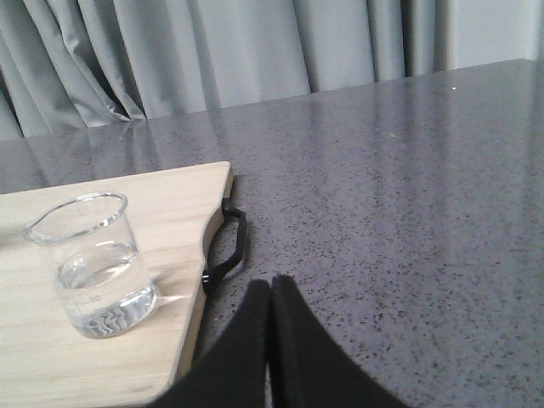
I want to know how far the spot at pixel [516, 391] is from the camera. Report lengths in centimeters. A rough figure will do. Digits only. 17
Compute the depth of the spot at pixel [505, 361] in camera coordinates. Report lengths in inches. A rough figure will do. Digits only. 7
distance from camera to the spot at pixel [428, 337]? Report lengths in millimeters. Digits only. 205
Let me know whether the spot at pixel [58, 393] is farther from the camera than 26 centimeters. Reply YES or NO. NO
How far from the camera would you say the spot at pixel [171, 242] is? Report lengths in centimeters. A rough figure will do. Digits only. 29
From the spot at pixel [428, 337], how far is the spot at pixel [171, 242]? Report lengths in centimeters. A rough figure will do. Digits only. 18
